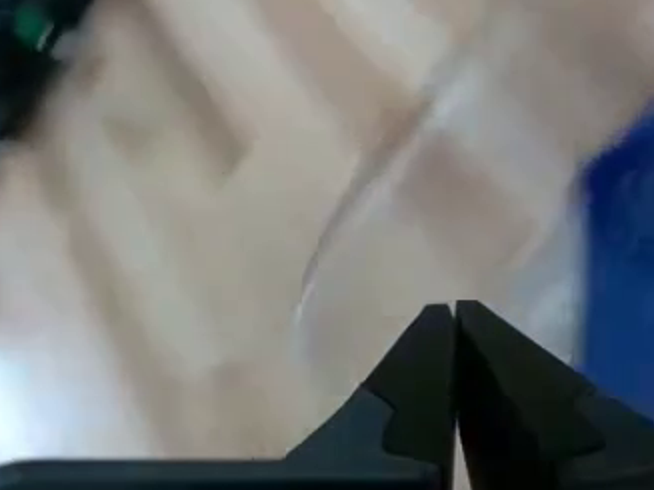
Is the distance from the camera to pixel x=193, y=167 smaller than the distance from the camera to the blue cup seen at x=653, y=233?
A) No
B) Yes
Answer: A
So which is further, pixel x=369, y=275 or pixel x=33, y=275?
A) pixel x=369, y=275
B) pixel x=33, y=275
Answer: B
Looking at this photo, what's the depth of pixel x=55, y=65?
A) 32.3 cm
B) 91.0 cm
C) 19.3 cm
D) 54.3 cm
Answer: D
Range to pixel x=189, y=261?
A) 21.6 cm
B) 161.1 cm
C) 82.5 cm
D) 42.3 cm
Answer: D
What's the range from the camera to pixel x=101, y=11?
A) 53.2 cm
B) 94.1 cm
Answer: A
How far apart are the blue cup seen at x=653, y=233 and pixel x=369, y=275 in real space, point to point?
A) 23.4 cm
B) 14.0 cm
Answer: B
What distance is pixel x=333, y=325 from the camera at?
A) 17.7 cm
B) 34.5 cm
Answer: B
